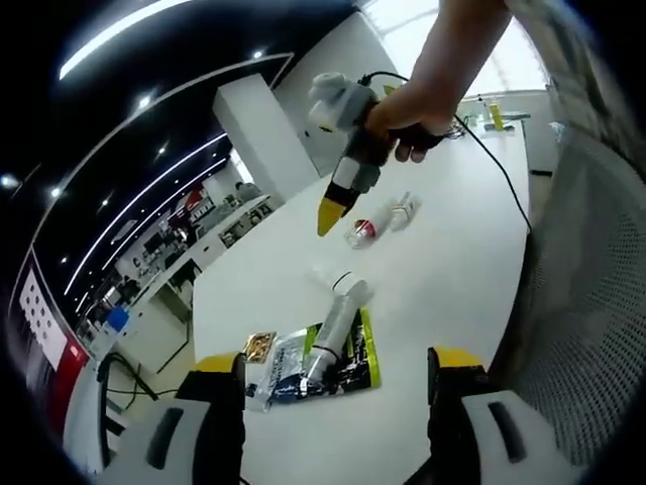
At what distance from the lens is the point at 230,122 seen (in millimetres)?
2330

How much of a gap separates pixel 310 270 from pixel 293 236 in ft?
0.809

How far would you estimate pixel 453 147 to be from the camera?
27.27 inches

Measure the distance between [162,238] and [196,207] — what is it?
124.5 cm

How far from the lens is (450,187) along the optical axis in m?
0.434

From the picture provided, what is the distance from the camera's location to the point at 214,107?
2299 millimetres

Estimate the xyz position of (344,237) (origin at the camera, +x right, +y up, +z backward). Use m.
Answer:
(0.026, 0.040, -0.480)

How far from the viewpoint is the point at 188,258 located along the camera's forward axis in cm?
209.6

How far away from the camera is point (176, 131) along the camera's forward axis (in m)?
2.574

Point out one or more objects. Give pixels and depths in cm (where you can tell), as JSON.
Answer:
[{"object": "white table", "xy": [443, 273], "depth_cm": 25.9}, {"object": "white tube", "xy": [343, 287], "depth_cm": 31.0}, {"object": "small gold sachet", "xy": [256, 350], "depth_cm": 31.1}, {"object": "red cap", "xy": [362, 230], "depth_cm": 41.3}, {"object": "small clear bottle", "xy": [401, 209]}, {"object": "black cable", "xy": [502, 172]}]

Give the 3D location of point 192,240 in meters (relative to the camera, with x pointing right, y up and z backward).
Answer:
(-2.343, 0.245, -2.995)

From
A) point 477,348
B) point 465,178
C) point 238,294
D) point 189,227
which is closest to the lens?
point 477,348

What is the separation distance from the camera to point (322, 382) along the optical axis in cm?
20.9

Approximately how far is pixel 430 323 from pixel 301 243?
1.429ft

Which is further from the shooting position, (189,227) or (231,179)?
(231,179)

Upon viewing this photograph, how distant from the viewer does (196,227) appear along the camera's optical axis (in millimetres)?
3113

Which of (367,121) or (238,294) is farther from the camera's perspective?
(238,294)

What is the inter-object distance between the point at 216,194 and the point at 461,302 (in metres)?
5.988
